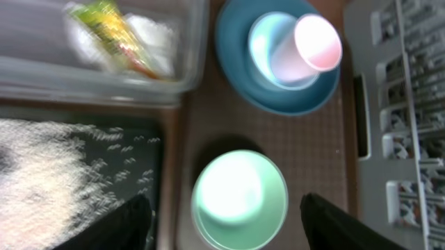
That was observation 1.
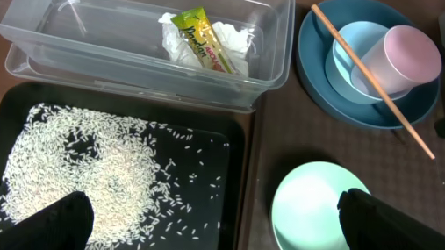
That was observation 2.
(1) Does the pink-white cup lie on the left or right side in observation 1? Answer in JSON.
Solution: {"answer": "right"}
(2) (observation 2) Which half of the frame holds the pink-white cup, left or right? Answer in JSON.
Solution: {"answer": "right"}
